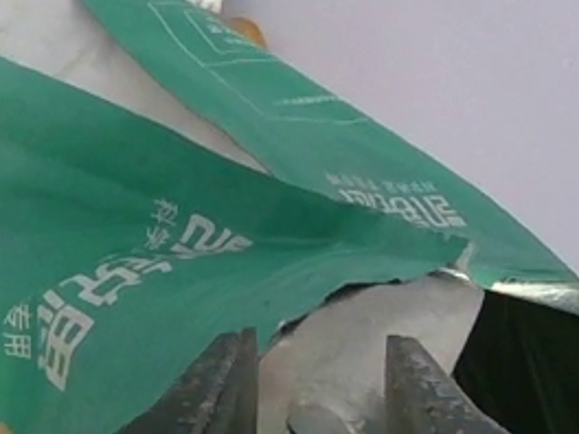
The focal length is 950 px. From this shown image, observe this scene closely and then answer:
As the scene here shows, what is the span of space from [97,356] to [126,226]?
0.107ft

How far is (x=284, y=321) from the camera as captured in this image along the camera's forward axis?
170mm

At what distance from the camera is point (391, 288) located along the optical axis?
7.06 inches

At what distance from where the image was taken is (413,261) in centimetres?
19.0

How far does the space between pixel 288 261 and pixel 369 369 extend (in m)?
0.040

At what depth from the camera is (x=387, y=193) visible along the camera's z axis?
8.49 inches

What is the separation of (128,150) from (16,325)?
0.155 ft

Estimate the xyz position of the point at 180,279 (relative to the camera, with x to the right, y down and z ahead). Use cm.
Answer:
(-2.2, 1.3, 19.7)

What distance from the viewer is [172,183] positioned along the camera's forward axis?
0.213 m

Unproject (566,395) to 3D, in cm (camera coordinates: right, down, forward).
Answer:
(7.7, 5.0, 25.7)

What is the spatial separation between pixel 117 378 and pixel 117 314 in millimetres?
14

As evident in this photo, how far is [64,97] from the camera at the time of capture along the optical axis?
224 millimetres

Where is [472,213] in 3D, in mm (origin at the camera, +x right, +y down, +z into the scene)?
(46, -1, 233)

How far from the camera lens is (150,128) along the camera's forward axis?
21.7 cm

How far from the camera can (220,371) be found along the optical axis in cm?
12.4

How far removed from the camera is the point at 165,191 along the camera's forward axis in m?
0.213
